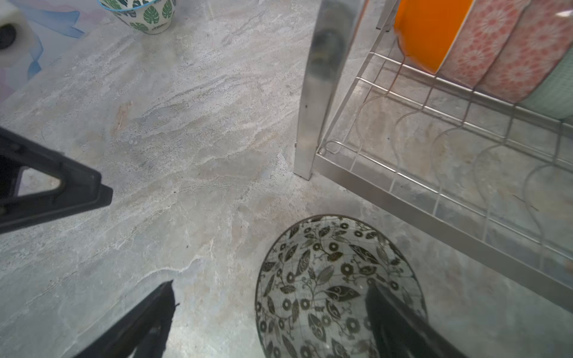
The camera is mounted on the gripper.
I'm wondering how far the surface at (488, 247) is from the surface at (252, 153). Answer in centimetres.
22.1 centimetres
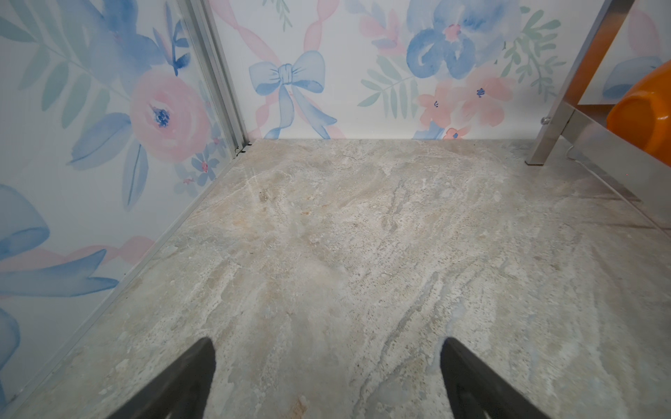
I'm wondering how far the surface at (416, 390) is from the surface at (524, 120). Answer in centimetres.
45.1 centimetres
